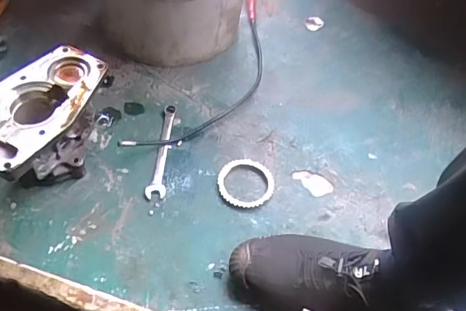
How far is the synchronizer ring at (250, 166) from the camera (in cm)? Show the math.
Opposite edges: (217, 184), (274, 184)
Actual size parallel to the image plane ~ 8.3 cm
Size in pixels = 274 - 217 = 57 px
Focal length ~ 460 px
Depth = focal length * actual size / size in pixels = 460 * 8.3 / 57 = 67.0 cm
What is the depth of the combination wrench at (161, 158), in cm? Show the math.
Opposite edges: (173, 105), (150, 200)
Actual size parallel to the image plane ~ 14.5 cm
Size in pixels = sqrt((173 - 150)**2 + (200 - 105)**2) = 98 px
Depth = focal length * actual size / size in pixels = 460 * 14.5 / 98 = 68.1 cm
